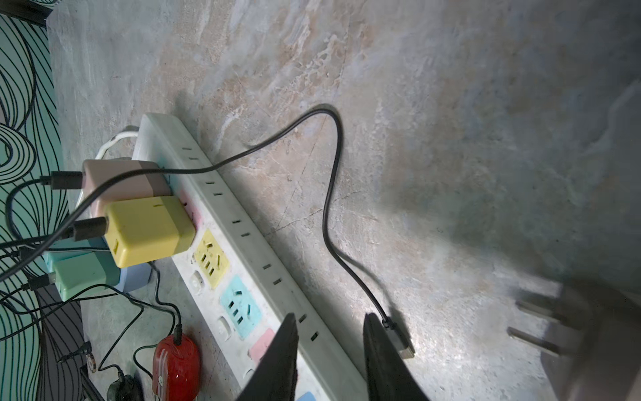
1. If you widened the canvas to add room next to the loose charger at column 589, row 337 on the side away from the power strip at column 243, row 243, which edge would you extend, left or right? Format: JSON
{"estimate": "right"}
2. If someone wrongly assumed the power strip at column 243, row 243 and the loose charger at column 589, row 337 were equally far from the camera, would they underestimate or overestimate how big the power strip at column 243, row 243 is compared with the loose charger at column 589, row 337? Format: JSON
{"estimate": "underestimate"}
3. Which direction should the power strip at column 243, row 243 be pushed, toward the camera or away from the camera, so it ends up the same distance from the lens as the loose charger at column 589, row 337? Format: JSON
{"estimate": "toward the camera"}
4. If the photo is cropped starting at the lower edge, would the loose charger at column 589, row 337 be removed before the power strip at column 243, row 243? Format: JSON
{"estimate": "yes"}
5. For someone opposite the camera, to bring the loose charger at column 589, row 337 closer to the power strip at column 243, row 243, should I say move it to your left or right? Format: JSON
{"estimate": "right"}
